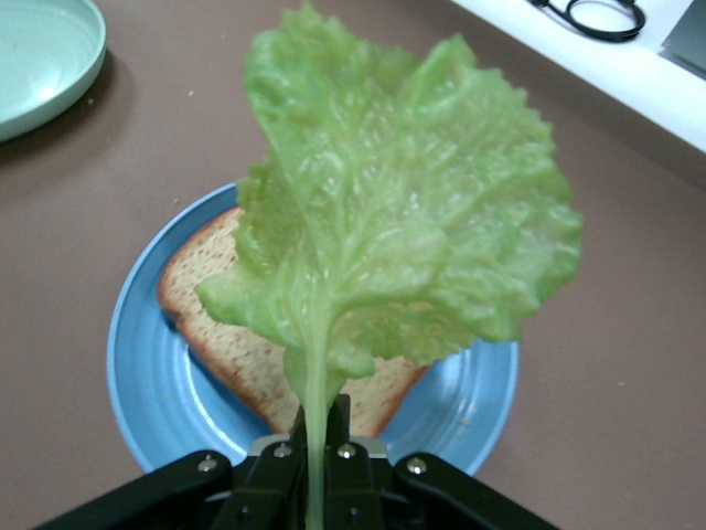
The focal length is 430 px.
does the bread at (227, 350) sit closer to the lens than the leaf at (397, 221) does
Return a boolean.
False
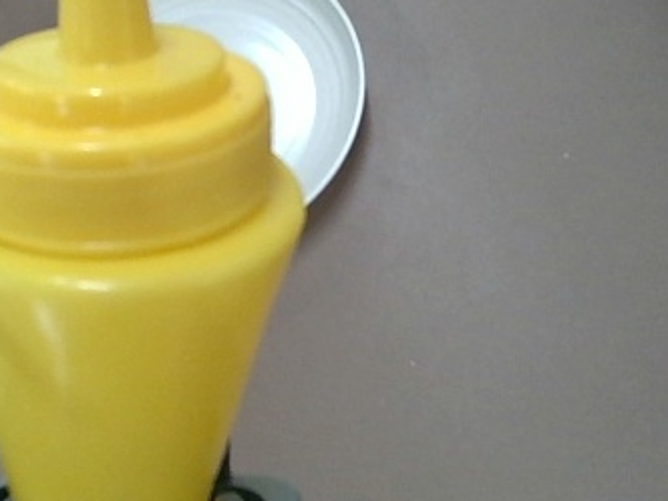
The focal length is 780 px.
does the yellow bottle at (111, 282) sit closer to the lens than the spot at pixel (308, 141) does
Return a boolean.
True
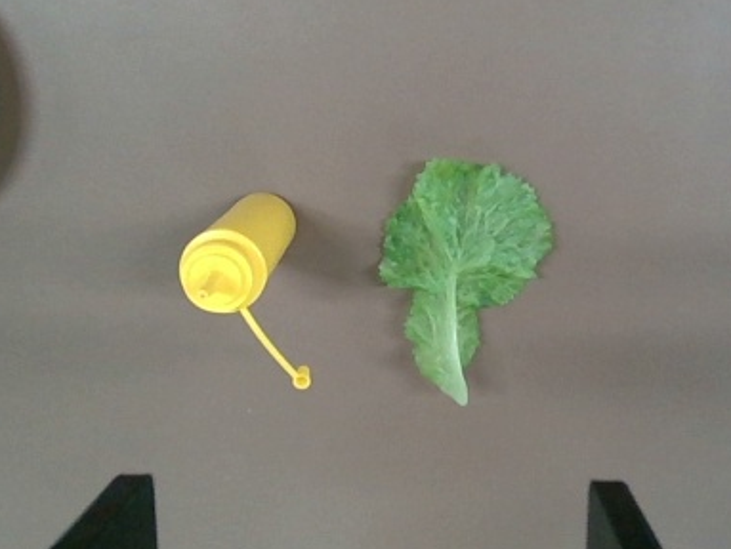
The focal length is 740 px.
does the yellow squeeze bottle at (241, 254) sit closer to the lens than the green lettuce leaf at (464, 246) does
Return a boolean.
True
